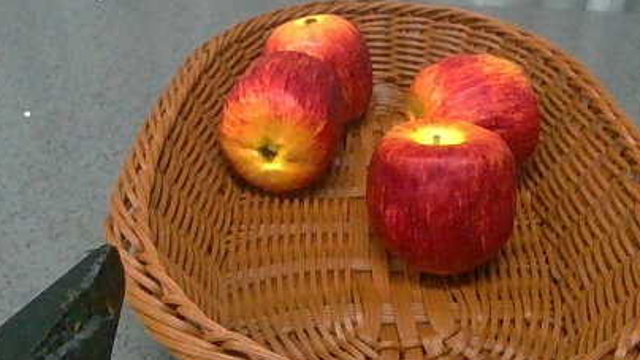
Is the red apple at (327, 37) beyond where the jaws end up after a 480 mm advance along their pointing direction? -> No
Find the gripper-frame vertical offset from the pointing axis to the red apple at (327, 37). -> Down by 74 mm
